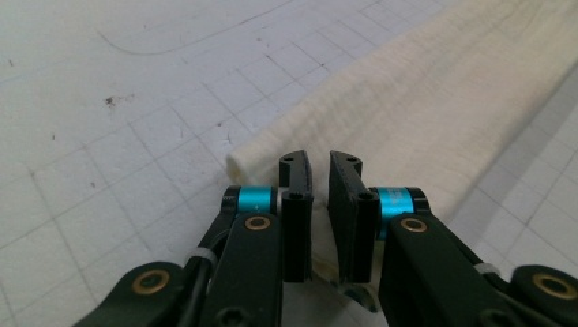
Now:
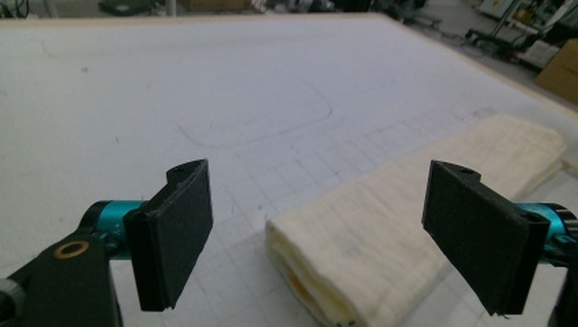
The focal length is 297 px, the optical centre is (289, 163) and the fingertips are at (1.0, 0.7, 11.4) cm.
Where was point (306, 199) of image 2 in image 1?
[282, 105]
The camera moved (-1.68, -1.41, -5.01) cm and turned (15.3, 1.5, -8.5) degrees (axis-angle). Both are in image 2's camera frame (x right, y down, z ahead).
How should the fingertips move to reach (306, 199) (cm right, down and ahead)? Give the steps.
In image 1: (282, 105)
Lens distortion: small
With the camera's turn undone = (282, 105) rotated by (-15.3, -1.5, 8.5) degrees = (277, 184)
Shift in x = 277 − 306 = -29 px
Pixels from centre = 277 − 289 = -12 px
Depth = (focal length × move right − pixels from centre × move ahead) / shift = (297 × (-1.68) − (-12) × (-5.01)) / (-29) = (-498.96 − 60.12) / (-29) = -559.08 / (-29) = 19.3 cm
Right of the camera = (x − centre x) × depth / focal length = (306 − 289) × 19.3 / 297 = 1.1 cm
Down from the camera = (y − centre y) × depth / focal length = (199 − 163) × 19.3 / 297 = 2.3 cm
Offset = (right, down, depth) − fingertips = (1.1, 2.3, 19.3) − (1.0, 0.7, 11.4) = (0.1, 1.6, 7.9) cm
Between the fingers? no
